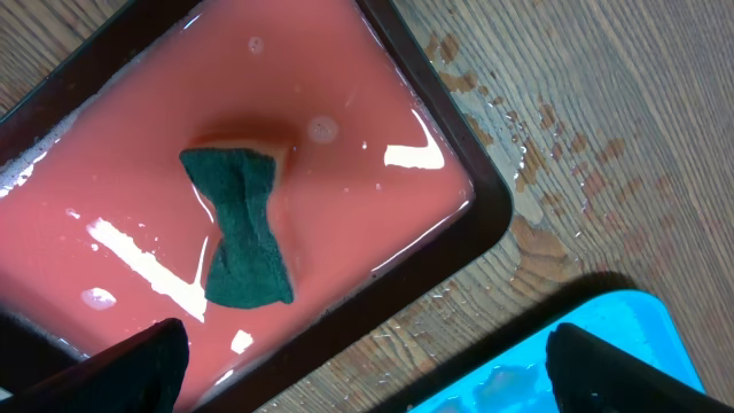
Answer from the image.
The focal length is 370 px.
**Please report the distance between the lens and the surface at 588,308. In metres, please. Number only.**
0.266

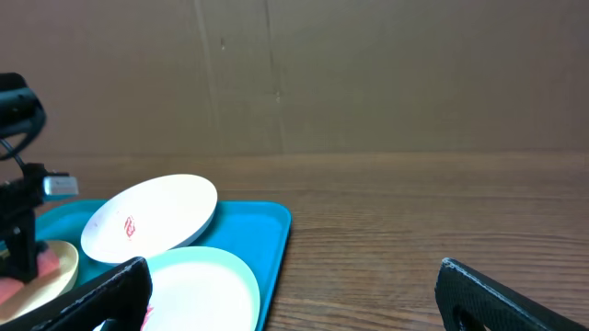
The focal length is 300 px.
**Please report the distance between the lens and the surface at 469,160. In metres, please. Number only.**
0.537

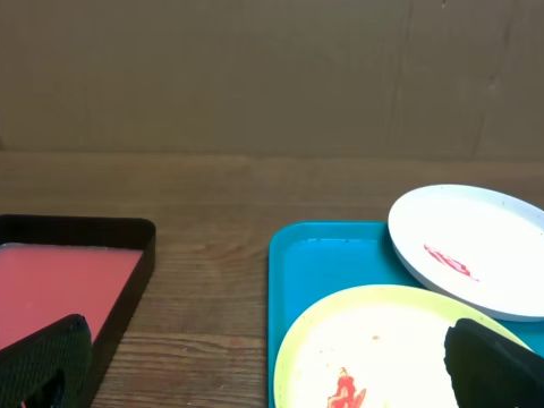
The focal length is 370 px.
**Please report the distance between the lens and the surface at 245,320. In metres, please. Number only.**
0.312

